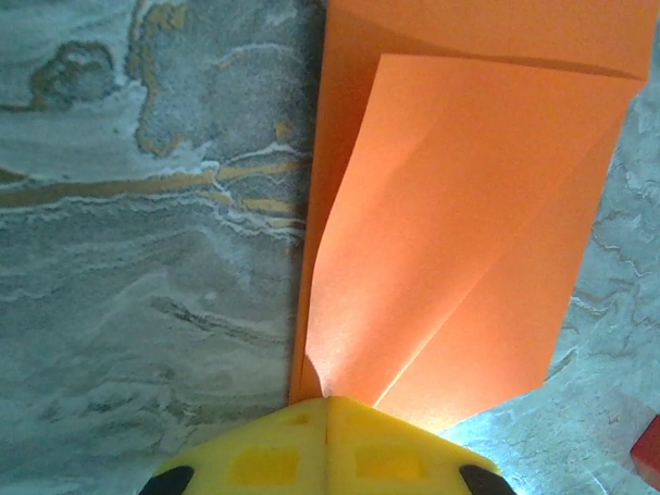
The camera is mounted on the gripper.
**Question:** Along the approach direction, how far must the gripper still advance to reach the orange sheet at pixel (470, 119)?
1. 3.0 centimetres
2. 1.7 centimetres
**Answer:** 2.

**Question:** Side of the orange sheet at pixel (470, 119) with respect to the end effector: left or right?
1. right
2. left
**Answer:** 1.

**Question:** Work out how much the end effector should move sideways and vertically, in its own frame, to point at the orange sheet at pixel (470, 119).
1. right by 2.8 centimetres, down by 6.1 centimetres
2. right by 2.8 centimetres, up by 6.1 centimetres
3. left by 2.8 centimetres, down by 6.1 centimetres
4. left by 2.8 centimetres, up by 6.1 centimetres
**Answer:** 2.

